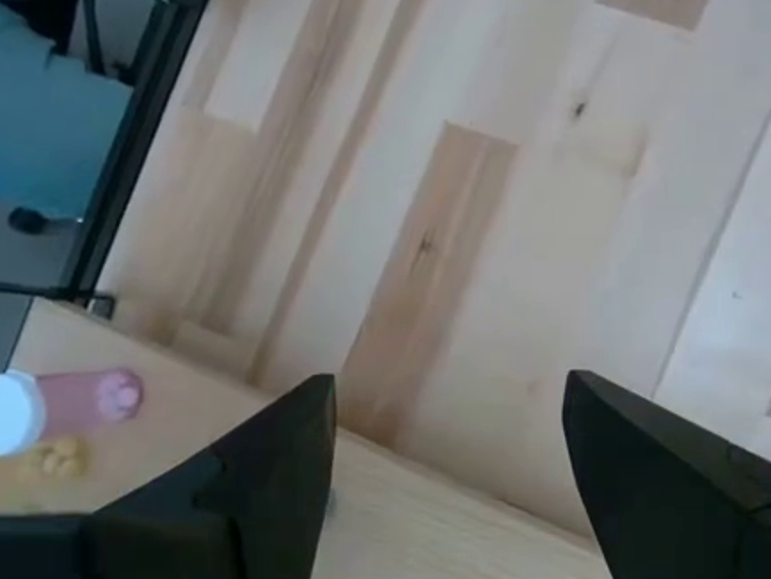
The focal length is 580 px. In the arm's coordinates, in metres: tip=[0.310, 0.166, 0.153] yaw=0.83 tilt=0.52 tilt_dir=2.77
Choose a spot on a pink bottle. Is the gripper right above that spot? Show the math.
Pink bottle: pixel (25, 409)
Going straight down, the gripper lands at: (493, 381)
Error right in the picture ~ -0.147 m
Error up in the picture ~ -0.008 m
Picture right, in the arm's axes = (cos(yaw), sin(yaw)) = (cos(0.83), sin(0.83)) = (0.675, 0.738)
Picture up, in the arm's axes = (-sin(yaw), cos(yaw)) = (-0.738, 0.675)
Move = error right * picture right + error up * picture up = -0.147 * (0.675, 0.738) + (-0.008) * (-0.738, 0.675) = (-0.093, -0.114) m
New position = tip + move = (0.310, 0.166) + (-0.093, -0.114) = (0.217, 0.052) m
Distance to move = sqrt((-0.093)**2 + (-0.114)**2) = 0.147 m
Lined up (within 0.02 m)? 0.147 >= 0.02, so no
